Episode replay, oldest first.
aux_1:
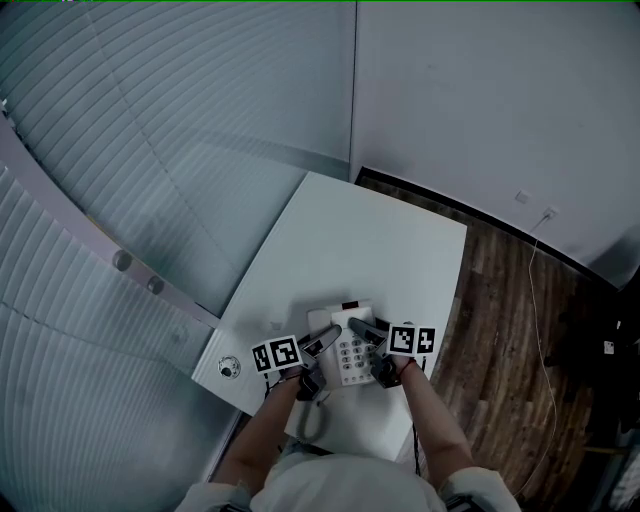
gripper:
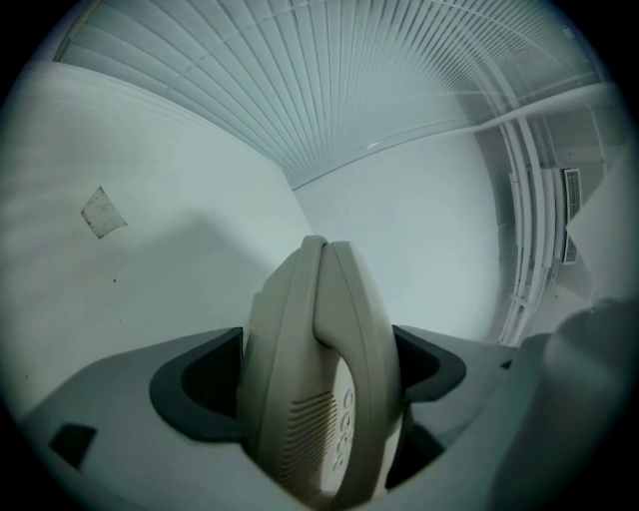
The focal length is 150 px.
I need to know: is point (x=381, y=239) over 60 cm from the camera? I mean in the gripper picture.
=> yes
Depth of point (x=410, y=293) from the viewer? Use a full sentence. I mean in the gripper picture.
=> The camera depth at point (x=410, y=293) is 132.4 cm.
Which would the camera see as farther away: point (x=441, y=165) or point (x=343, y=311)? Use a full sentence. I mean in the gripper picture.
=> Comparing point (x=343, y=311) and point (x=441, y=165), the more distant object is point (x=441, y=165).
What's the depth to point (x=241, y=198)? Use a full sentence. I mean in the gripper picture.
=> The distance between the lens and point (x=241, y=198) is 20.9 cm.
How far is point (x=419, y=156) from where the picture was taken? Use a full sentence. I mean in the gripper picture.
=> In camera coordinates, point (x=419, y=156) has a depth of 89.0 cm.
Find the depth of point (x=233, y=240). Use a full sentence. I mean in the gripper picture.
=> From where the picture was taken, point (x=233, y=240) is about 16.0 cm away.
